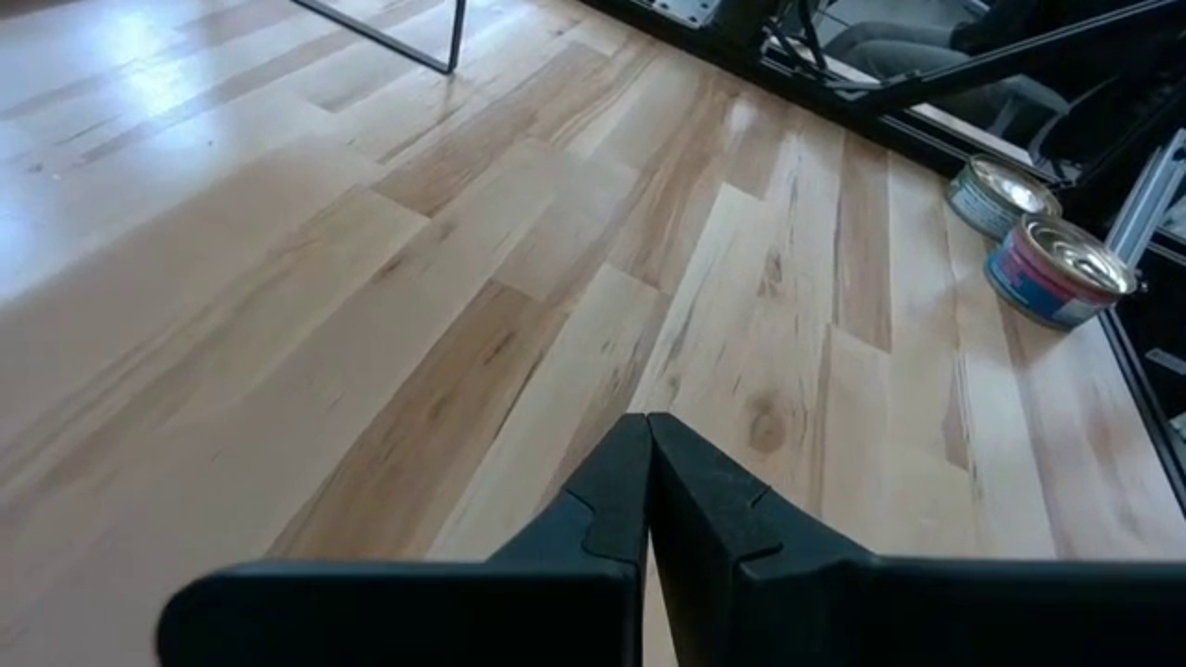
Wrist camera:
(1) open gripper how much for the carried tin at <1057, 275> in inches?
Solution: About 3.1 inches
(2) Tell me how far into the scene the carried tin at <1057, 275> sits, measured from the camera. (Unit: inches)
Solution: About 16.3 inches
